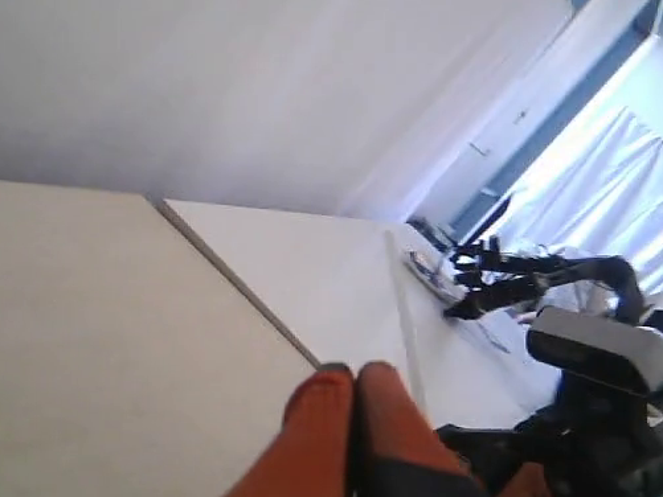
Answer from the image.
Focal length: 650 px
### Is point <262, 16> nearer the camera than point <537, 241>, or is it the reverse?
point <262, 16>

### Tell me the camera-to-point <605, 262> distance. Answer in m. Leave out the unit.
1.40

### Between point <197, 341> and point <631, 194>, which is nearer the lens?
point <197, 341>

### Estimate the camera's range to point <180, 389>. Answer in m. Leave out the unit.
0.69

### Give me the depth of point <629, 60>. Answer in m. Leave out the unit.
4.57

